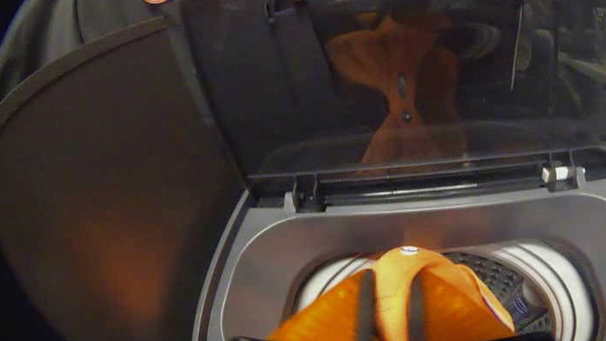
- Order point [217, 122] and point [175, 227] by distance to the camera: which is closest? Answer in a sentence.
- Depth-wise, of point [217, 122] and point [175, 227], the nearer is point [175, 227].
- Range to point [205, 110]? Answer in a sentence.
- The distance from the camera to point [205, 110] is 28.7 cm.
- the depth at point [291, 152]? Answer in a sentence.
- Along the camera's viewing axis, point [291, 152] is 29.9 cm out.
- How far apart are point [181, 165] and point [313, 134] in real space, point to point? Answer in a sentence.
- Going straight from point [181, 165] to point [313, 134] covers 14.3 cm.
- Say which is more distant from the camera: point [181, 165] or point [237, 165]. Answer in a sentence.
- Between point [237, 165] and point [181, 165], the one that lies farther from the camera is point [237, 165].
